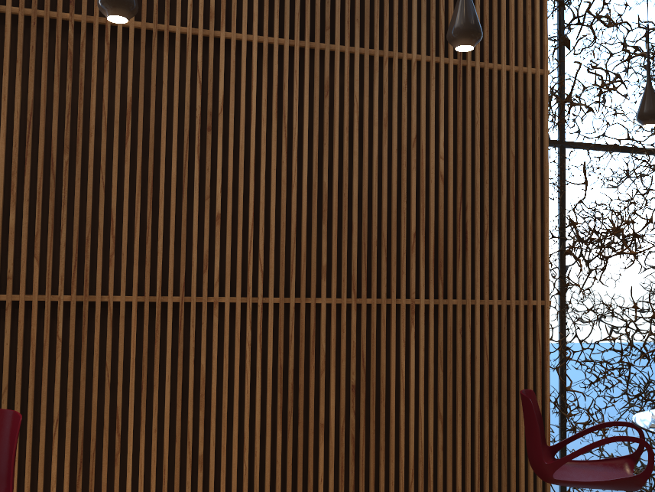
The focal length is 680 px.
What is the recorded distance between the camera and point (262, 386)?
4.90 m

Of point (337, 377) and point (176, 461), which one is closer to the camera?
point (176, 461)

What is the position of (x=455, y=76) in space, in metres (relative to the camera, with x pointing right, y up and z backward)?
(1.04, 1.36, -5.46)

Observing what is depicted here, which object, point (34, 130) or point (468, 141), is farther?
point (468, 141)

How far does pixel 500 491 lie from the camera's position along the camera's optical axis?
5.34 metres

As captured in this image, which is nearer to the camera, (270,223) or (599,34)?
(270,223)

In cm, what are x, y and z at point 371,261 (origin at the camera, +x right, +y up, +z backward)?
(34, -12, -515)

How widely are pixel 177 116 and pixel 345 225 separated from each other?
1443 millimetres

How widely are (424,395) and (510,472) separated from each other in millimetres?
959

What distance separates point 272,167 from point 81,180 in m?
1.32

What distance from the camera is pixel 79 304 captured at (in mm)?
4605

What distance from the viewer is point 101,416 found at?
181 inches

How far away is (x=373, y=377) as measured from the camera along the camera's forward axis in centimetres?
507

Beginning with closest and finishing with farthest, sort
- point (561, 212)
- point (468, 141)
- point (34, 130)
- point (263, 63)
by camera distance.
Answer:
point (34, 130), point (263, 63), point (468, 141), point (561, 212)

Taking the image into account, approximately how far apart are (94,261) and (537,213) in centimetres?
345

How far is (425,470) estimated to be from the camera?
5.19 metres

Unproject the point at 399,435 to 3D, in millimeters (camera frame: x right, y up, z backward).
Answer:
(548, -1444, -5148)

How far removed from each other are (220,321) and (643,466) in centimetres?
400

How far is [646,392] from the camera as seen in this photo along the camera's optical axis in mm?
5941

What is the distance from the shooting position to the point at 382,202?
5191mm

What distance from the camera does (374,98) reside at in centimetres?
522

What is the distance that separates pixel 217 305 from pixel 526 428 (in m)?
2.38

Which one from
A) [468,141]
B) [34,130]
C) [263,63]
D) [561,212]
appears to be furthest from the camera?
[561,212]
